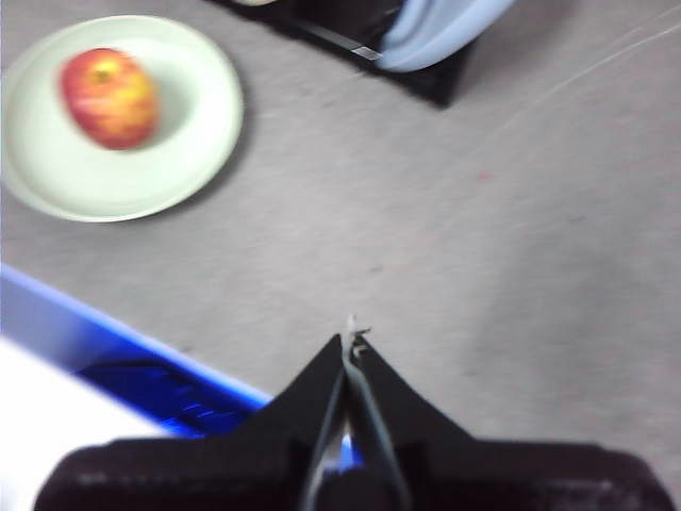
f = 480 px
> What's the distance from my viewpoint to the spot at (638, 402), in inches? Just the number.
15
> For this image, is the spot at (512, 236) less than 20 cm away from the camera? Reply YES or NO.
NO
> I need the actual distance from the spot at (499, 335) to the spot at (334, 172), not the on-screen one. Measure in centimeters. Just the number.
20
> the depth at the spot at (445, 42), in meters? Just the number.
0.34
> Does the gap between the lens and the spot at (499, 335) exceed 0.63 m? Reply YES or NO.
NO
